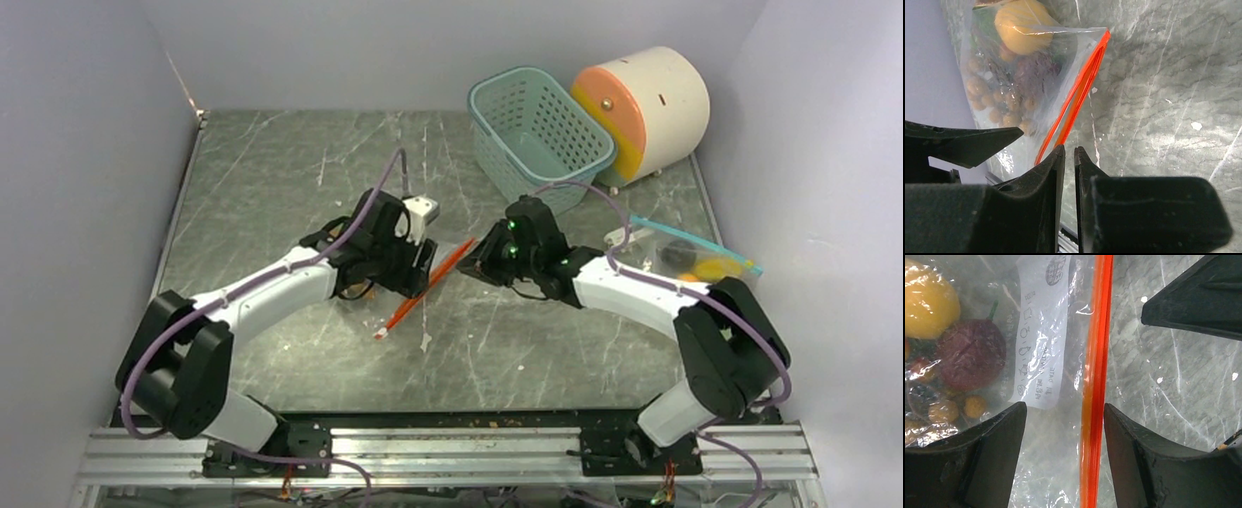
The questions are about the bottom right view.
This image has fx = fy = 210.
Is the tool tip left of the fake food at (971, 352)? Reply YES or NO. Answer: NO
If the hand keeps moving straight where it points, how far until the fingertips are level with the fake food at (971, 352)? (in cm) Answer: About 4.1 cm.
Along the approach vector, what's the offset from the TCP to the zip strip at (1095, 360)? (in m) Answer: Still 0.023 m.
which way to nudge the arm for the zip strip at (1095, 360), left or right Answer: I'm going with right.
